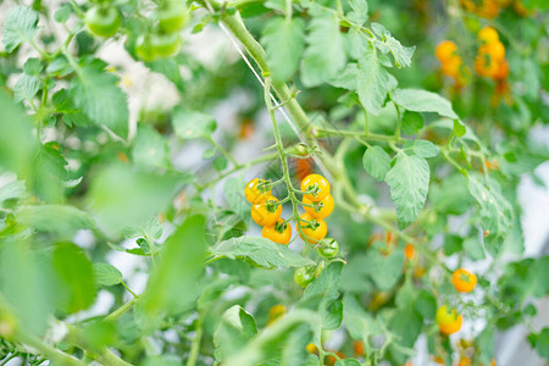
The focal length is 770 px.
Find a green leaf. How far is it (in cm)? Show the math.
Pixel: (260, 253)
Edges: (210, 248), (312, 262)
Size in the image = sqrt((312 - 210)^2 + (262 - 248)^2) = 103 px
Real size ≈ 9.5 cm
Depth = focal length * real size / size in the image = 770 * 9.5 / 103 = 71.0 cm
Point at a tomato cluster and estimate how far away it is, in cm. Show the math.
Pixel: (304, 222)
Edges: (259, 178), (330, 258)
Size in the image = sqrt((330 - 259)^2 + (258 - 178)^2) = 107 px
Real size ≈ 10.3 cm
Depth = focal length * real size / size in the image = 770 * 10.3 / 107 = 74.1 cm
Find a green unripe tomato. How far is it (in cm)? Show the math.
Pixel: (103, 21)
Edges: (86, 18), (121, 22)
Size in the image = sqrt((121 - 86)^2 + (22 - 18)^2) = 35 px
Real size ≈ 2.7 cm
Depth = focal length * real size / size in the image = 770 * 2.7 / 35 = 59.4 cm
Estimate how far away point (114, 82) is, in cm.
69.1
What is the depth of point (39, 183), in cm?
70.1
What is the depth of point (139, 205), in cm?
51.6
